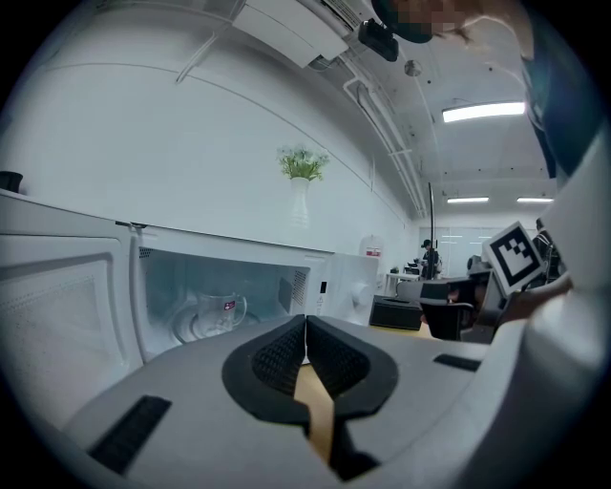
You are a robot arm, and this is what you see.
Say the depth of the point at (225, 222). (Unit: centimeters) 82.5
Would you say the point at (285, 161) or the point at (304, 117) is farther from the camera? point at (304, 117)
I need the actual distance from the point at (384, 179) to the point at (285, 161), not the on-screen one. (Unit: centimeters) 302.8
